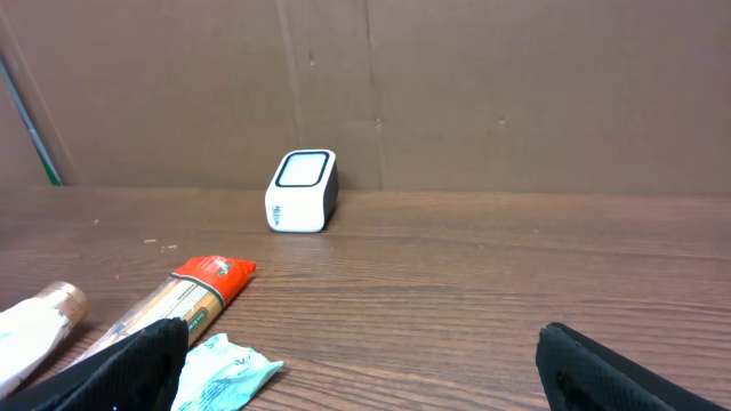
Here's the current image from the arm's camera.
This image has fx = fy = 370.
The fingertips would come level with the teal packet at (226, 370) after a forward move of 5.4in.
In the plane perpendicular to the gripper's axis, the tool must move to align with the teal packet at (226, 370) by 4.3in left and 6.7in down.
